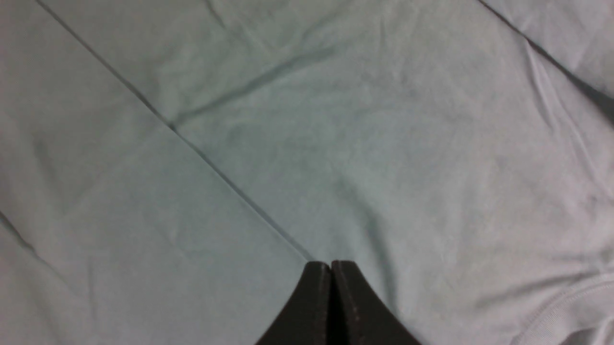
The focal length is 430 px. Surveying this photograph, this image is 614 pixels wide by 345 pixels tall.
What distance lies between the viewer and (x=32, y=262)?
238 mm

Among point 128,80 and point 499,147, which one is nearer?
point 128,80

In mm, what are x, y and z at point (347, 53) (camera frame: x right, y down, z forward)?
(19, -79, 270)

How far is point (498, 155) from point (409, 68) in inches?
3.16

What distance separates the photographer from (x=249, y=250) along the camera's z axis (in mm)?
256

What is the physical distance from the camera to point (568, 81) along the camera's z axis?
29.2cm

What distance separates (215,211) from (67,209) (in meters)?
0.079

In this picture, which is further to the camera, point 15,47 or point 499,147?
point 499,147

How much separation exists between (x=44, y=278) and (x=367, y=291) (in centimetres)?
21.5

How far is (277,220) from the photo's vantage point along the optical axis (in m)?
0.259

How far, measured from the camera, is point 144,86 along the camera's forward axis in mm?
251

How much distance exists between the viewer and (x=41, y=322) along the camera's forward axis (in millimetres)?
237

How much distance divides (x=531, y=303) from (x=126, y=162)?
26.5 cm

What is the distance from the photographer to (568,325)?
0.937 feet

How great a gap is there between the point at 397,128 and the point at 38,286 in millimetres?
225

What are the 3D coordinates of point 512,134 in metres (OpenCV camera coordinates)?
(0.127, -0.030, 0.285)

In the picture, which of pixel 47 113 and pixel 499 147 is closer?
pixel 47 113

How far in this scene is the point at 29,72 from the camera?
0.793 ft

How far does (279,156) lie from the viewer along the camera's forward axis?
261mm

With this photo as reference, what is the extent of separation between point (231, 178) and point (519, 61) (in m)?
0.201

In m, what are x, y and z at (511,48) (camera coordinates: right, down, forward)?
(0.128, -0.087, 0.287)
